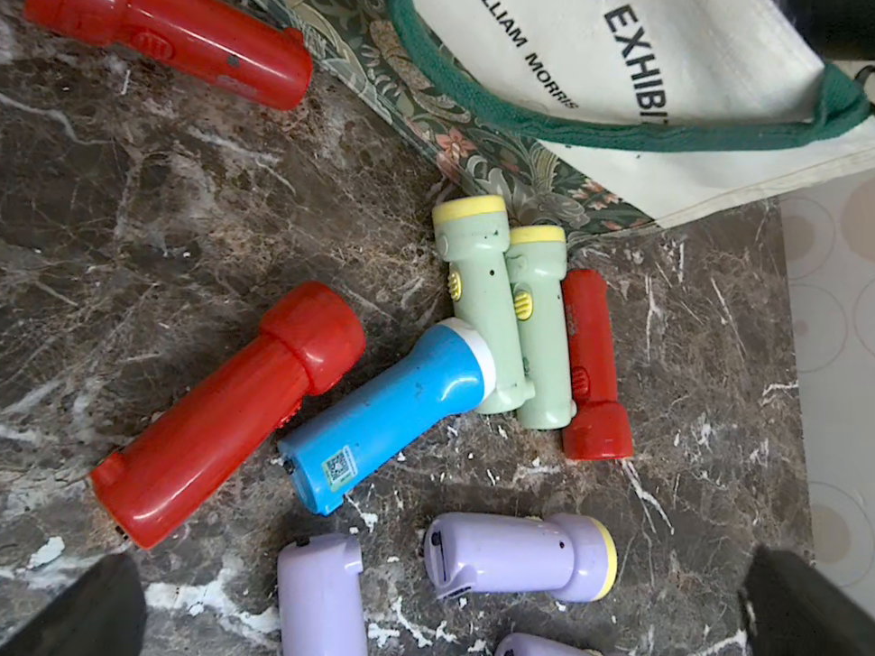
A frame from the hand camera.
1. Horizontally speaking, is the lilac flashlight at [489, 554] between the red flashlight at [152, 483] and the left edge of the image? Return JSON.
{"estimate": "no"}
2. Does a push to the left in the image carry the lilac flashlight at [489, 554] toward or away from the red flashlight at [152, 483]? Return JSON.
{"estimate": "toward"}
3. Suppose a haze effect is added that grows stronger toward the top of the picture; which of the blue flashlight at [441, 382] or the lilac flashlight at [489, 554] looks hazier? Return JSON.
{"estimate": "the blue flashlight"}
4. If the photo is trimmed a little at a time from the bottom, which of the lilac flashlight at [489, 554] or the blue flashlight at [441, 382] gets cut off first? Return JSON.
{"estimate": "the lilac flashlight"}
